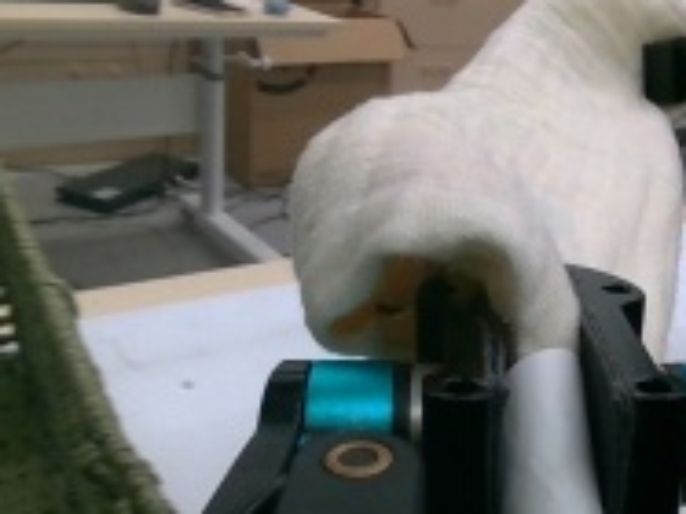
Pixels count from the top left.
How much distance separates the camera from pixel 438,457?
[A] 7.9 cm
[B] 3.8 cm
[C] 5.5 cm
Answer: A
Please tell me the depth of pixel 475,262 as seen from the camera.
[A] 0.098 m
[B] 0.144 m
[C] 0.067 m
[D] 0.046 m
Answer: A
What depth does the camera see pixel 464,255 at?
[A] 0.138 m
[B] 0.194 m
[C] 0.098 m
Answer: C
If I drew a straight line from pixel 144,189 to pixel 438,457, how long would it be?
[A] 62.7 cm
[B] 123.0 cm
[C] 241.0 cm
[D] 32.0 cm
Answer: C
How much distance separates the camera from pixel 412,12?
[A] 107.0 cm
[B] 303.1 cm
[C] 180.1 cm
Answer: B
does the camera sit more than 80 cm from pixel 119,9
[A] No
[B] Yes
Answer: B
